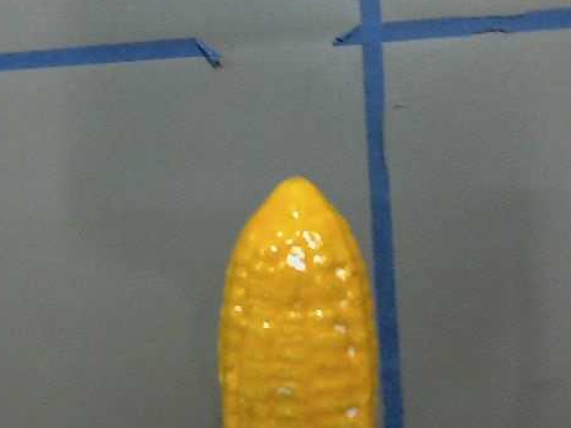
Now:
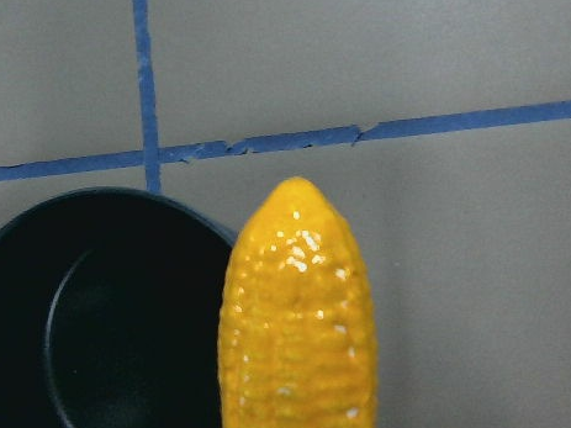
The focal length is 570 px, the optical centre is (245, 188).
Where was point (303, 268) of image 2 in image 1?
moved
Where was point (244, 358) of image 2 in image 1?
moved
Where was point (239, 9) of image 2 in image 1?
out of view
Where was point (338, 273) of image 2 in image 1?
moved
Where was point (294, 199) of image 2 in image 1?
moved
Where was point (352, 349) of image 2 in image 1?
moved
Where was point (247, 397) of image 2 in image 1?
moved
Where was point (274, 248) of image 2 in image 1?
moved
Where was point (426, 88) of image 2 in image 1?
out of view
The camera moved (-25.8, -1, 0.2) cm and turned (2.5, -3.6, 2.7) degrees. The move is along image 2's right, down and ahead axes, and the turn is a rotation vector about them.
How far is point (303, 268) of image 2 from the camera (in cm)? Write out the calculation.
Match in image 1: it moved, so can't triangulate
Estimated depth ≈ 14.0 cm
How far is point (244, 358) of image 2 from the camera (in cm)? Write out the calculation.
Match in image 1: it moved, so can't triangulate
Estimated depth ≈ 14.0 cm
